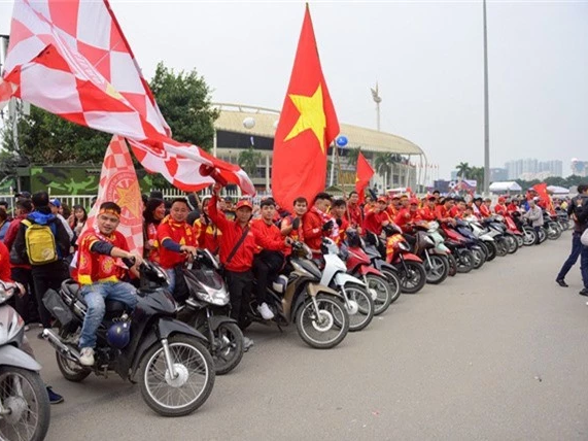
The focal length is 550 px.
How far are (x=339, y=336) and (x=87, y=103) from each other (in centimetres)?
342

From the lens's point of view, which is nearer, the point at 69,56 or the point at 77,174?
the point at 69,56

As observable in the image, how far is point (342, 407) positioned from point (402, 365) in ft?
4.07

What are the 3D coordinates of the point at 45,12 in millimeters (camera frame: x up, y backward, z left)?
(1998, -5263, 2390)

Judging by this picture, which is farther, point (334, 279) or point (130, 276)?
point (334, 279)

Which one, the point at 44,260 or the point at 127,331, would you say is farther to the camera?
the point at 44,260

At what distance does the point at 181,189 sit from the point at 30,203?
92.9 inches

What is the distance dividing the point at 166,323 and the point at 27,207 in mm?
4031

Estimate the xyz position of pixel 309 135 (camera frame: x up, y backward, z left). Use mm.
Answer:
(1232, -8002, -223)

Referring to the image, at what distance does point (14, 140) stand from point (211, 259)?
1030 centimetres

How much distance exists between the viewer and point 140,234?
6710mm

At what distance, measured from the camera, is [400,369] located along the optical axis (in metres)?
5.13

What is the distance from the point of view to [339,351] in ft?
19.0

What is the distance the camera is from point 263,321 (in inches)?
250

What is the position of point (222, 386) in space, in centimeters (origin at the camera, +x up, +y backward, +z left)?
(-144, -476, 61)

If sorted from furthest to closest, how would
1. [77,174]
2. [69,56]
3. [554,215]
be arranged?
[554,215] > [77,174] > [69,56]

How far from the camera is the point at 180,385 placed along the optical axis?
4125 mm

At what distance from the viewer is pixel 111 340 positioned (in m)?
4.23

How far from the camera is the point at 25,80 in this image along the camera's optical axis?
4353mm

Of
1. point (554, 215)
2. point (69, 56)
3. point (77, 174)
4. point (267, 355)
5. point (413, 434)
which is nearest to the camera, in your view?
point (413, 434)

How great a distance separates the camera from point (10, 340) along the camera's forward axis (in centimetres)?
353

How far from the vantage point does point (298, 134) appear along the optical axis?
26.4 ft

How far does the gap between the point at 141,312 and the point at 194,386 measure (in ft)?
2.29
